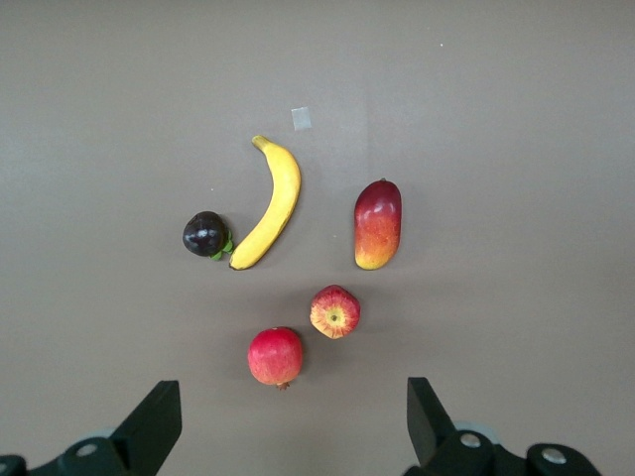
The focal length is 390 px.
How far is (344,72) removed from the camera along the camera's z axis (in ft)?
1.73

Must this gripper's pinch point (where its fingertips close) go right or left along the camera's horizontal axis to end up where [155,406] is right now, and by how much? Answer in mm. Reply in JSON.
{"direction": "left", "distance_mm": 45}

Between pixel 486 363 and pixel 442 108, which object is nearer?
pixel 442 108

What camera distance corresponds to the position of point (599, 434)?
58.2cm

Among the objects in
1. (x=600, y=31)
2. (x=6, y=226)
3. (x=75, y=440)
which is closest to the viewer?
(x=600, y=31)

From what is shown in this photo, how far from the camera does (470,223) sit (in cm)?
54.9

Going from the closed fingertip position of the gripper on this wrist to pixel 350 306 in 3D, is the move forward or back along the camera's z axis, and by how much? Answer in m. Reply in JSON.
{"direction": "forward", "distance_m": 0.350}

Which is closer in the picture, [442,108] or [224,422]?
[442,108]

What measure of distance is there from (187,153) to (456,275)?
1.406 ft

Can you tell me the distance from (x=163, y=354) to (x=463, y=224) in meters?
0.49

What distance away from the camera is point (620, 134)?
20.67 inches

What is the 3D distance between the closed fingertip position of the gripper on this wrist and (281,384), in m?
0.40

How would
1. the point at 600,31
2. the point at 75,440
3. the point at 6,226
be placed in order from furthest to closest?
the point at 75,440, the point at 6,226, the point at 600,31

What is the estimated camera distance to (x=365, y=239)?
0.51 m

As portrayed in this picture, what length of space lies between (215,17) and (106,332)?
493 millimetres

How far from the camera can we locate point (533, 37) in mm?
513

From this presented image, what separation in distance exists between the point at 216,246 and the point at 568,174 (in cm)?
49.9

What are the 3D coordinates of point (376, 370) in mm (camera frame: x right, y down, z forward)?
(85, 195, 584)

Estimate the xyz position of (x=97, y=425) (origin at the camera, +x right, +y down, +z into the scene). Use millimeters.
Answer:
(-360, 297, 615)

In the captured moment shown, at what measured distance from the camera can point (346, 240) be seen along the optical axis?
559 millimetres

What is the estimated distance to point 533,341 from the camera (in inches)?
22.33

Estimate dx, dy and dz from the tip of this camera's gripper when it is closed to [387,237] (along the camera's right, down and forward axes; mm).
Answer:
(98, -69, 339)

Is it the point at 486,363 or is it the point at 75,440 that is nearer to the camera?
the point at 486,363

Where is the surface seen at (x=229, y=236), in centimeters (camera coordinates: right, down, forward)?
(-12.9, -0.8, 54.7)

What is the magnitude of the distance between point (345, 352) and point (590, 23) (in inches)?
22.24

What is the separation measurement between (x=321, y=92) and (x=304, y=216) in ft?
0.57

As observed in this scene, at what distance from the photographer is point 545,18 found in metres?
0.51
